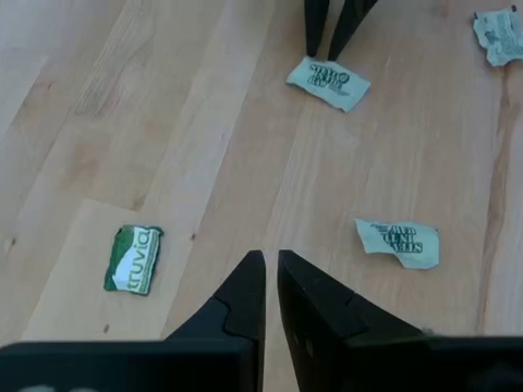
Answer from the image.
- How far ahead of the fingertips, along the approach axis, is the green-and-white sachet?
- 11.3cm.
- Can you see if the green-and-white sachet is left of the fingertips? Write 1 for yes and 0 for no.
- 1
